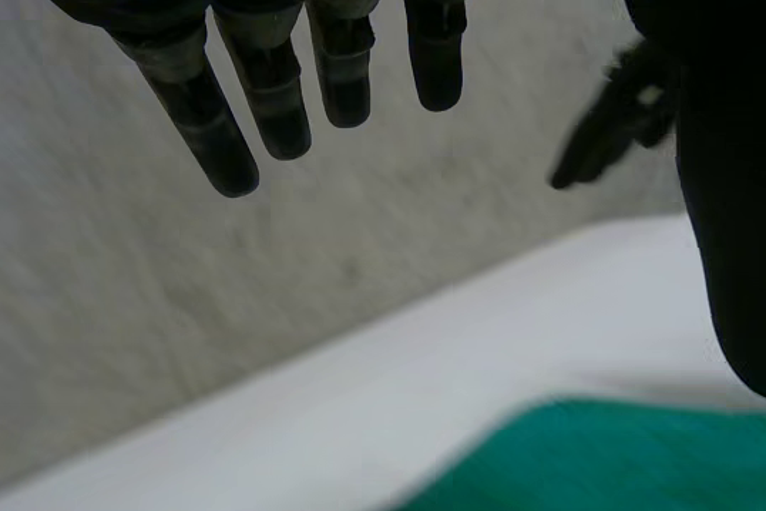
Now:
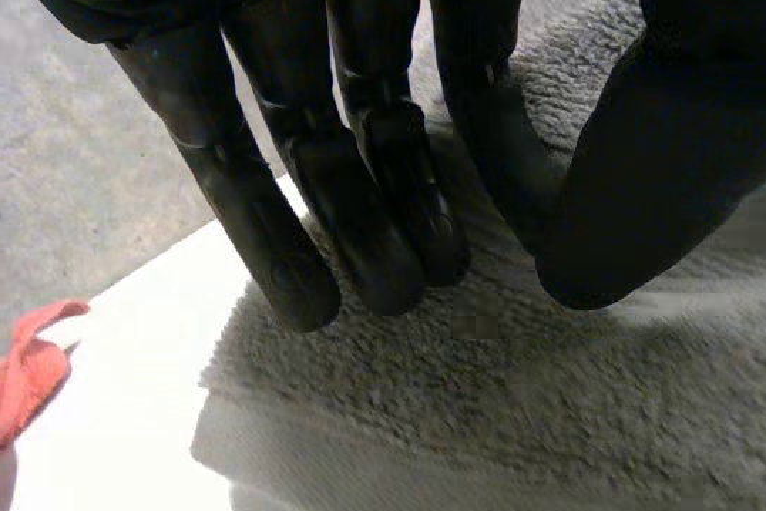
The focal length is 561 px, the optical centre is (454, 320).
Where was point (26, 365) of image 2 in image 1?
out of view
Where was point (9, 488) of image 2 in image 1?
out of view
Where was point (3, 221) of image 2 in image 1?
out of view
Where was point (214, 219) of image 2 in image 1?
[140, 431]
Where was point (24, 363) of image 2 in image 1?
out of view
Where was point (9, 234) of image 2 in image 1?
out of view
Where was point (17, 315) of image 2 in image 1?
out of view
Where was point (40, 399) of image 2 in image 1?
out of view
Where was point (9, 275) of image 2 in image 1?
out of view
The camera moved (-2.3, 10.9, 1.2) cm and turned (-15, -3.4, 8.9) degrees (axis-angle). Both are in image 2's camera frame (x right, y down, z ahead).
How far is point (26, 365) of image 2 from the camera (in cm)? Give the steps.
Match in image 1: out of view, so can't triangulate
Depth by eye ≈ 29.5 cm
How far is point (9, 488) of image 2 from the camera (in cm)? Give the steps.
Match in image 1: out of view, so can't triangulate
Depth by eye ≈ 21.7 cm
